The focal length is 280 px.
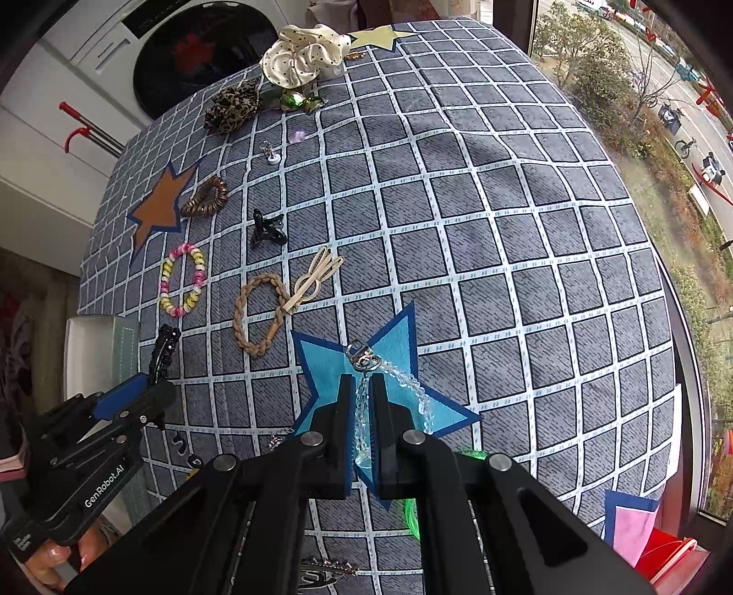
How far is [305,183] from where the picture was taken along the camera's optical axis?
221 mm

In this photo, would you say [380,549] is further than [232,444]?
No

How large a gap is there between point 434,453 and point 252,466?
0.048 metres

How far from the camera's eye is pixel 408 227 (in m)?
0.193

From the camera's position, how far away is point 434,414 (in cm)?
16.6

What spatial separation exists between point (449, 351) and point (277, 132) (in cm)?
27.1

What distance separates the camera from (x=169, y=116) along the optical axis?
341 millimetres

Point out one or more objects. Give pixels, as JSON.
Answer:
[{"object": "silver clasp", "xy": [362, 357]}, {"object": "clear bead chain", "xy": [410, 382]}]

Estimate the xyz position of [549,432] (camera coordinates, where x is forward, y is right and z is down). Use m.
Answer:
(0.145, 0.128, 0.080)

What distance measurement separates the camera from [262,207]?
0.227 metres

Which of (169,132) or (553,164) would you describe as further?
(169,132)

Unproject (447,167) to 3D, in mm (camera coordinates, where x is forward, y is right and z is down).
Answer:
(195, 70, -115)

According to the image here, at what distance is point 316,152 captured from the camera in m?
0.223

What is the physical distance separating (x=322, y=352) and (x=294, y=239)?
9.1 centimetres

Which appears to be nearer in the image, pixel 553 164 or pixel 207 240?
pixel 553 164

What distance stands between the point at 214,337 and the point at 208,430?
80 mm

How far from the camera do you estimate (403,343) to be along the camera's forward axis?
0.587ft

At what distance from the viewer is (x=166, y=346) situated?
6.85 inches
